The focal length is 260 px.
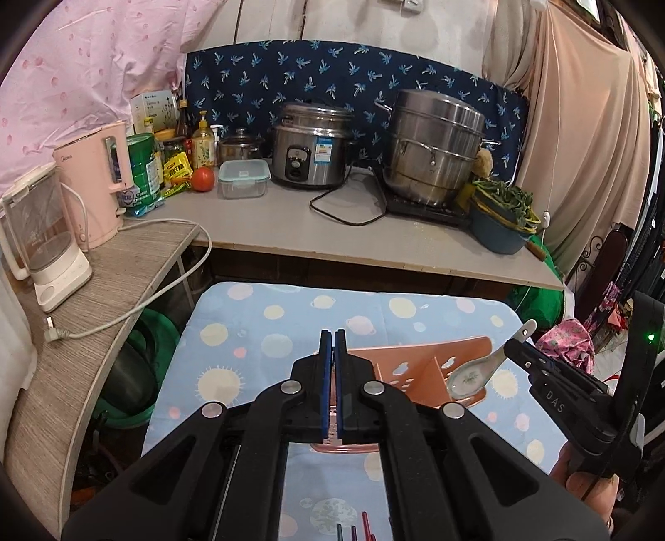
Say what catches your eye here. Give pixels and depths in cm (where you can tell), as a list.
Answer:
- rice cooker (310,150): 66.1 cm
- counter (291,224): 58.4 cm
- steel steamer pot (434,145): 57.1 cm
- pink kettle (93,187)
- loose power cord (141,308)
- pink perforated utensil basket (420,366): 24.4 cm

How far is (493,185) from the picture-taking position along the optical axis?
2.011ft

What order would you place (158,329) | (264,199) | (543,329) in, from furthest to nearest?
(543,329) → (264,199) → (158,329)

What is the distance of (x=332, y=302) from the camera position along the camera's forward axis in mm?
456

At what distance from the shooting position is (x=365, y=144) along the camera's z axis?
94.5cm

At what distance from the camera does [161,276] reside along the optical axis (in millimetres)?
358

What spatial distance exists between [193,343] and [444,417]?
0.387 meters

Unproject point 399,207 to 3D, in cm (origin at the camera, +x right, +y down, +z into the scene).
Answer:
(18.6, -17.5, 68.4)

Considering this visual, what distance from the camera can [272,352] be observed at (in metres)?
0.360

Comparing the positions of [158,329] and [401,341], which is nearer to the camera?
[401,341]

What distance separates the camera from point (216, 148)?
31.42 inches

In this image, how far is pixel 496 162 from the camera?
820 millimetres

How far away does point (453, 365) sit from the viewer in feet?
0.840

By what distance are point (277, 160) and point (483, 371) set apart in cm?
73.0

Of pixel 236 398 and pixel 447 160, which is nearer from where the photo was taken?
pixel 236 398

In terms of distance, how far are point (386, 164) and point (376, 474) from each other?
743 millimetres

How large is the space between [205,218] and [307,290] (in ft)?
1.055

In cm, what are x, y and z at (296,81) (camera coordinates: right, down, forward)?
(-13.7, -70.2, 76.1)
